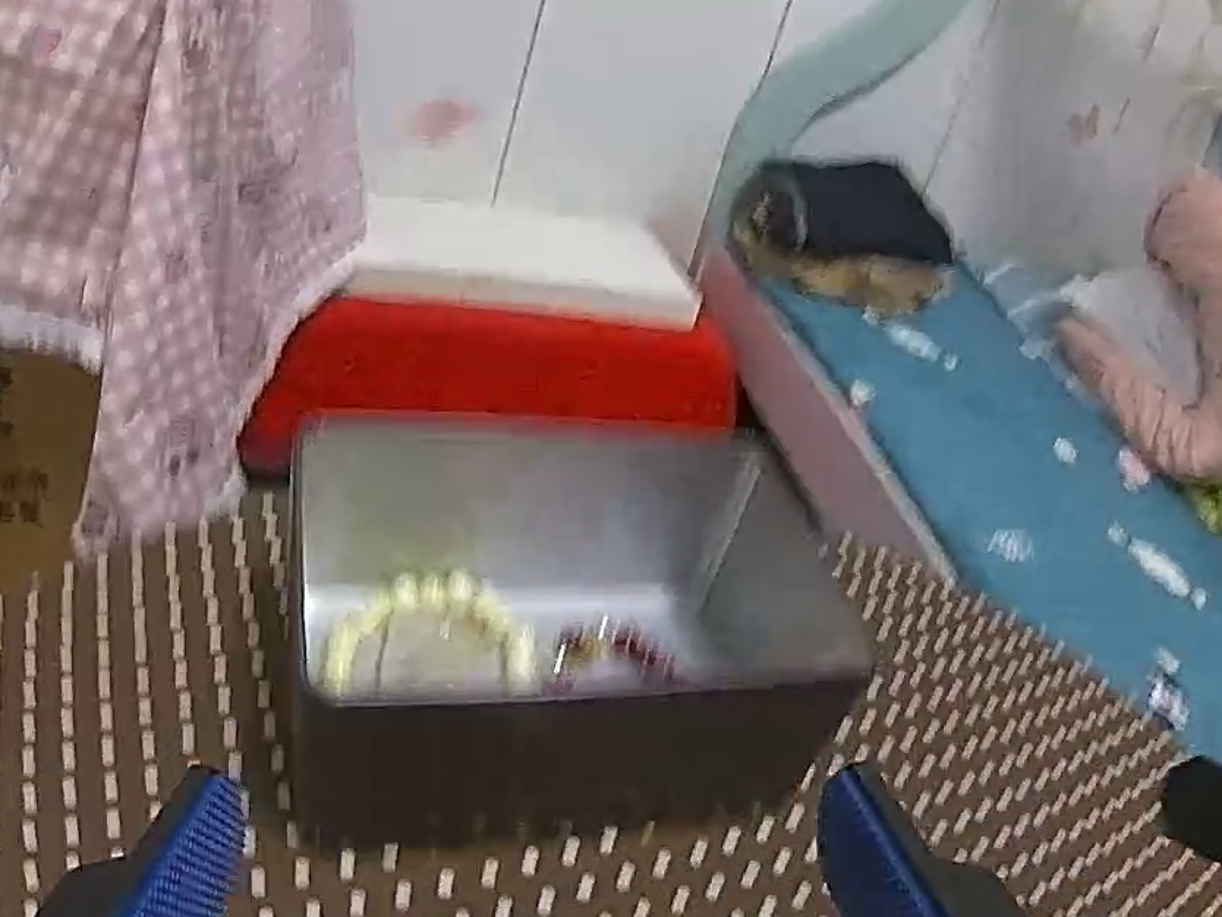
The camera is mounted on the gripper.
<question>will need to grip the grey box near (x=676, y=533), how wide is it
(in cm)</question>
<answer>That'd be about 11.5cm.</answer>
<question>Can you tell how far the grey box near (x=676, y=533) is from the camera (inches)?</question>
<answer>Looks like 12.0in.</answer>
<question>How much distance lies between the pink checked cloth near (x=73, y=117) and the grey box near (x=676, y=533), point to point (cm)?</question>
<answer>I'd say 56.9cm.</answer>
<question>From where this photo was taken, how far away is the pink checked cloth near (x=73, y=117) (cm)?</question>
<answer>The pink checked cloth near (x=73, y=117) sits about 56.4cm away.</answer>
